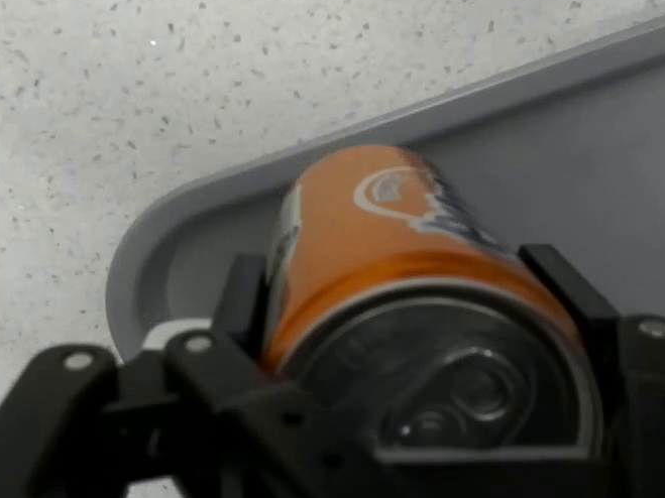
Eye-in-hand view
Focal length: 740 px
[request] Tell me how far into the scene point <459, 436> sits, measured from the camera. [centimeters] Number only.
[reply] 13.7
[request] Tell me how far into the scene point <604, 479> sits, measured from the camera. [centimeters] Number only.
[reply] 9.6
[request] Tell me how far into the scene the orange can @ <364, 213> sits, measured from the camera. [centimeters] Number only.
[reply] 15.3
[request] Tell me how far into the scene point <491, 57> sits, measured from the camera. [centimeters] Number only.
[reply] 24.4
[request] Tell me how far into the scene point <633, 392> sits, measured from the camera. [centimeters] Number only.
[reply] 10.3
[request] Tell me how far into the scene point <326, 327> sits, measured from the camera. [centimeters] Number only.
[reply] 12.8
